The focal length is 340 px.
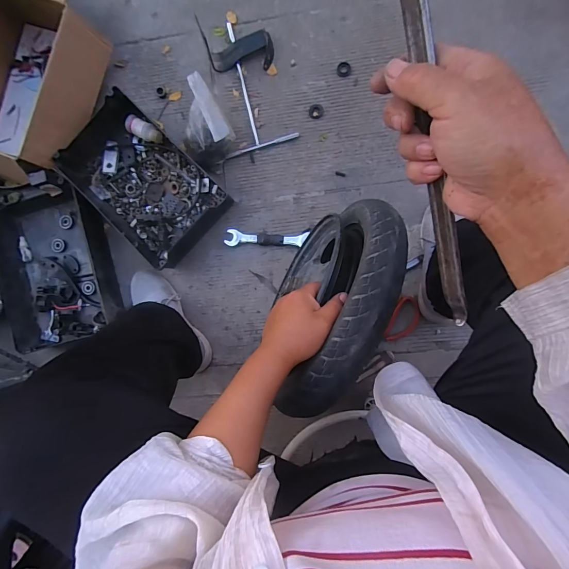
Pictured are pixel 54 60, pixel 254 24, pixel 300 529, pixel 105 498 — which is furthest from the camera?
pixel 254 24

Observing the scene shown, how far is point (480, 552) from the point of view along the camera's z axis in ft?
0.556

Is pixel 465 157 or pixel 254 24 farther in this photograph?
pixel 254 24

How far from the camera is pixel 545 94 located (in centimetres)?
69.5

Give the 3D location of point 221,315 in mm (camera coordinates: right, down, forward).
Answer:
(-139, 69, 753)

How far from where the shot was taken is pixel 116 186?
2.527ft

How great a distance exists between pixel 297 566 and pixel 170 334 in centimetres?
50.3

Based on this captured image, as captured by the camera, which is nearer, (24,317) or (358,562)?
(358,562)

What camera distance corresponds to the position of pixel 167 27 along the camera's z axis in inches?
30.93

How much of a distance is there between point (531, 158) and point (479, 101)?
40 mm

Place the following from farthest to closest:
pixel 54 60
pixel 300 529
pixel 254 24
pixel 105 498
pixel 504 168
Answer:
pixel 254 24 > pixel 54 60 > pixel 105 498 > pixel 300 529 > pixel 504 168

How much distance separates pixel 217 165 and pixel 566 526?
0.749 metres

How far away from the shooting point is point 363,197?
0.724 m

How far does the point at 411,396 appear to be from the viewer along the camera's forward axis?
33.3 centimetres

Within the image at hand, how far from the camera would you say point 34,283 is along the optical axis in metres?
0.802

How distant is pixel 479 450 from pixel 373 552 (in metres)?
0.099

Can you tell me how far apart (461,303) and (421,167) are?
113 mm

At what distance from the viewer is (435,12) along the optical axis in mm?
723

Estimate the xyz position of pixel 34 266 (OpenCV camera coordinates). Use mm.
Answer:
(-591, -43, 807)

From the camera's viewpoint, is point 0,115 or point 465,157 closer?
point 465,157

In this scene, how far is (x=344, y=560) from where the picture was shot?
194 mm

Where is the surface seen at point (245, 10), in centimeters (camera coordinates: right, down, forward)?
(-8.8, -61.0, 75.9)

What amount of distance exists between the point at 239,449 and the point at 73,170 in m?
0.728
